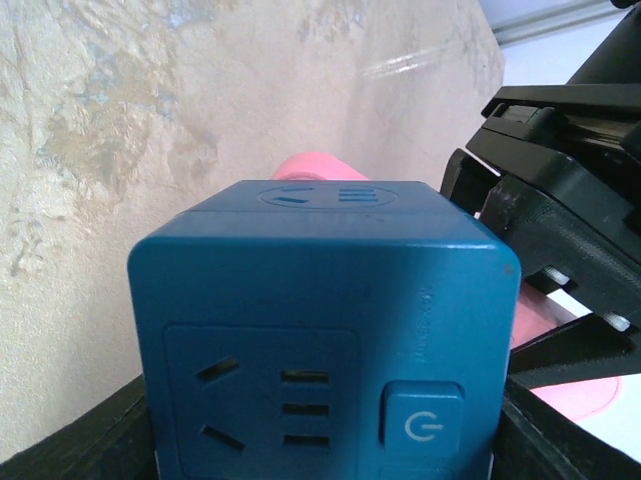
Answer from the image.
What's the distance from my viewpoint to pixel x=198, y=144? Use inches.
8.9 inches
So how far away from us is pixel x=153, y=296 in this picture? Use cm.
6.5 centimeters
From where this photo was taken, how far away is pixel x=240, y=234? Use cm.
6.4 centimeters
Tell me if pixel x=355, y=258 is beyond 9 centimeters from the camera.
no
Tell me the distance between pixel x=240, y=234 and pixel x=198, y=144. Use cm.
17.9 centimeters
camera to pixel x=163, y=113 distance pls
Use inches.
8.2 inches
